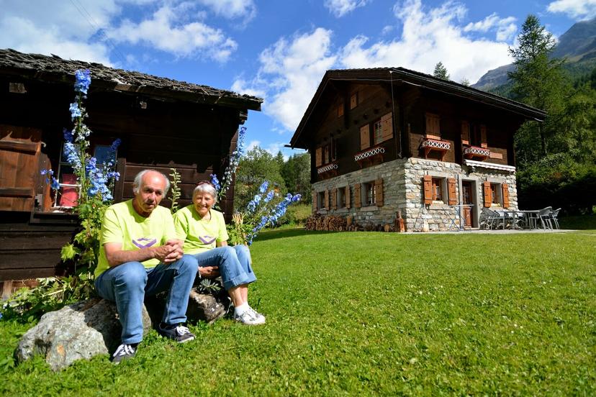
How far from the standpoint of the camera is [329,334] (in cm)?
274

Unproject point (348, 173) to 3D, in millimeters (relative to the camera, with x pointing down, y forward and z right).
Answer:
(-1359, 16422, 2778)

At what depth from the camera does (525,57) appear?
2653 cm

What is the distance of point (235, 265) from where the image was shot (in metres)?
3.02

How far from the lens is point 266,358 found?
7.75ft

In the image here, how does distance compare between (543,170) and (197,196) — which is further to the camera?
(543,170)

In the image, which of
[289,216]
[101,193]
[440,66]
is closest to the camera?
[101,193]

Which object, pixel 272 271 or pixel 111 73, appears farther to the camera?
pixel 272 271

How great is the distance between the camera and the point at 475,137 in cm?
1466

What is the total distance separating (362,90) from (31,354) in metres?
16.0

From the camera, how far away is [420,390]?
1882 millimetres

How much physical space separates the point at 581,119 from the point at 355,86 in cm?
2132

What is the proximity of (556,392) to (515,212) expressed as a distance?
13053 millimetres

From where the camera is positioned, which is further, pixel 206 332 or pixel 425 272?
pixel 425 272

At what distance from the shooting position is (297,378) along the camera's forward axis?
209 centimetres

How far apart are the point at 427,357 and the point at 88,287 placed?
3.54 m

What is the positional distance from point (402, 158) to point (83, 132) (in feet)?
37.8

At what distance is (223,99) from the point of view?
203 inches

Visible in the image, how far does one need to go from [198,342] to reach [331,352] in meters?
1.20

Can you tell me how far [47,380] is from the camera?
2.10m

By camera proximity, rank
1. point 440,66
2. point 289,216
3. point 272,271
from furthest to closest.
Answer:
point 440,66
point 289,216
point 272,271

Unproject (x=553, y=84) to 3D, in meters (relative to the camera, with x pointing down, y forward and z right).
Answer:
(-9.34, 24.56, 20.89)

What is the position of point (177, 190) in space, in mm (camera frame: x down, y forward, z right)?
(-128, 4645, -1867)
